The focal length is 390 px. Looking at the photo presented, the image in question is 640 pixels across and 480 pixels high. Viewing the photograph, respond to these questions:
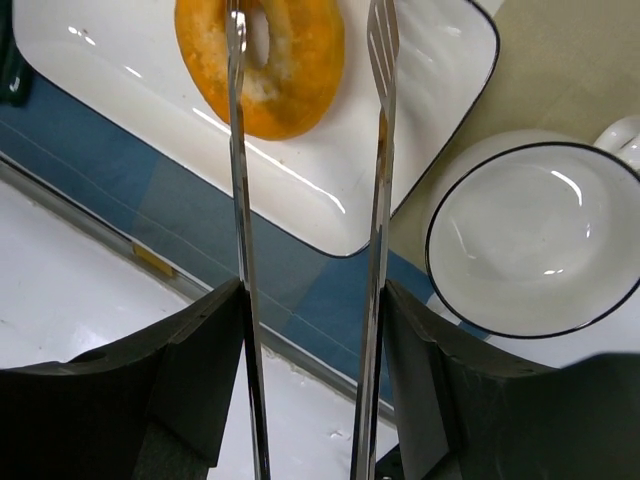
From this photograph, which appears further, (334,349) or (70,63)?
(334,349)

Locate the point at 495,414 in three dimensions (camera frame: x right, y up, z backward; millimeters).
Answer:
(21, -23, -50)

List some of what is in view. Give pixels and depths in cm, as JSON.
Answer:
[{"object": "white cup", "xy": [530, 240], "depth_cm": 23.5}, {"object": "bread", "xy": [262, 65], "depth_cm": 19.7}]

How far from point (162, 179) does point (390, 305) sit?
0.212 metres

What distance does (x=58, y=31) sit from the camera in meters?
0.237

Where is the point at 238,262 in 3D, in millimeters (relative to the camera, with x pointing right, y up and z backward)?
(-66, -19, -288)

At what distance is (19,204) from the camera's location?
310mm

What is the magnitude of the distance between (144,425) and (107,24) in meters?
0.255

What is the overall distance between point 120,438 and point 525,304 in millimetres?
219

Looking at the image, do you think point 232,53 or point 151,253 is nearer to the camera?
point 232,53

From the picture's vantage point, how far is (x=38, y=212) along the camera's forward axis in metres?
0.308

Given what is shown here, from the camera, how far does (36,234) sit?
1.042 ft

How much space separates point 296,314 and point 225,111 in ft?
0.507

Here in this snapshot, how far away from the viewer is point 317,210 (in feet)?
0.812

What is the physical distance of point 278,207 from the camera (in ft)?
0.804

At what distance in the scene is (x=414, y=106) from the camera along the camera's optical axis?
0.212 metres

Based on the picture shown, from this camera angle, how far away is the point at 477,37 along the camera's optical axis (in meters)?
0.187

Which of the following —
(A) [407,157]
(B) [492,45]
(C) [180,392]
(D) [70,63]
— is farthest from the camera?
(D) [70,63]
